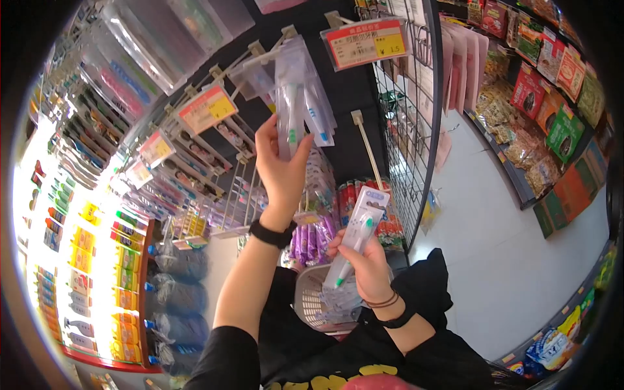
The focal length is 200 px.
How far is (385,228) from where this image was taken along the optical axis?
662 mm

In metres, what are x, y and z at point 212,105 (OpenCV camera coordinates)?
(-0.113, -0.096, 0.178)

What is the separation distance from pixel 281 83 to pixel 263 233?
0.689 ft

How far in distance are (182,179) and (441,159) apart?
1.828 feet

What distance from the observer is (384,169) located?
810mm

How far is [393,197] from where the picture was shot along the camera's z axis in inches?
30.41

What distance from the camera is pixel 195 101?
0.17m

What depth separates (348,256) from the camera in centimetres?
27.9

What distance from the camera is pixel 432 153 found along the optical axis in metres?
0.28

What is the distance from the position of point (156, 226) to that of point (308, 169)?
5.109ft

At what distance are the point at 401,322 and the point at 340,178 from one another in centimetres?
68.4

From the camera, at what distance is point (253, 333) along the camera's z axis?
0.826 feet

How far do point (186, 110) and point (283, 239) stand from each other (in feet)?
0.76

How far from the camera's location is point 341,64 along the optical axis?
156mm

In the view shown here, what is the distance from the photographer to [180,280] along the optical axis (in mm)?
1006

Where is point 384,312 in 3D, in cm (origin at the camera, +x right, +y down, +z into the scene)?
(10.9, 19.4, 27.3)

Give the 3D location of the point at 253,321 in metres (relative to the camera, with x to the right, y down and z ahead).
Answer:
(-0.101, 0.200, 0.258)
